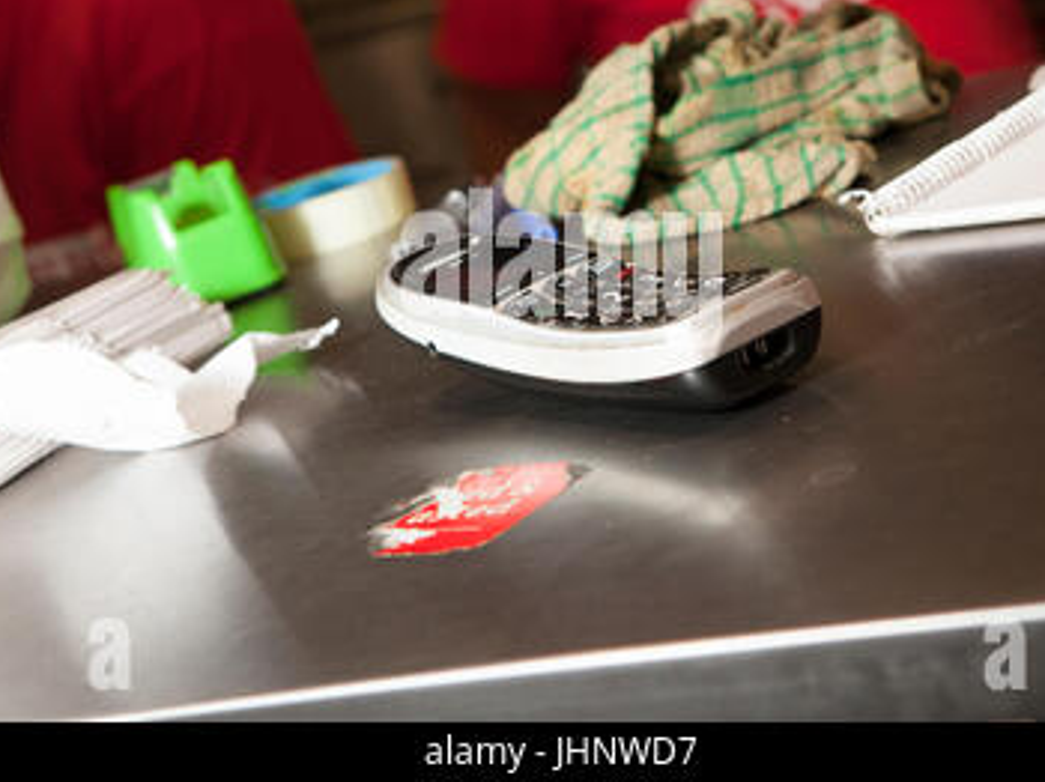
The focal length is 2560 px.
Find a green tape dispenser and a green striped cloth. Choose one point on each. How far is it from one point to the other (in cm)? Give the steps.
Green tape dispenser: pixel (195, 231), depth ≈ 129.9 cm
Green striped cloth: pixel (727, 117), depth ≈ 124.4 cm
Offset in the image plane ≈ 27.1 cm
Depth offset = 129.9 - 124.4 = 5.5 cm
Total distance = sqrt(offset in the image plane^2 + depth offset^2) = sqrt(27.1^2 + 5.5^2) = 27.7 cm
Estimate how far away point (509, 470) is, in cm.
97.9
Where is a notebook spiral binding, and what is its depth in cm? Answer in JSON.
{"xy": [977, 144], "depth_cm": 117.7}
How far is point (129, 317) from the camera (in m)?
1.180
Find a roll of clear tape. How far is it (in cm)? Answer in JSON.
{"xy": [338, 207], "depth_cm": 137.1}
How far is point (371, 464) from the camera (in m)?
1.017
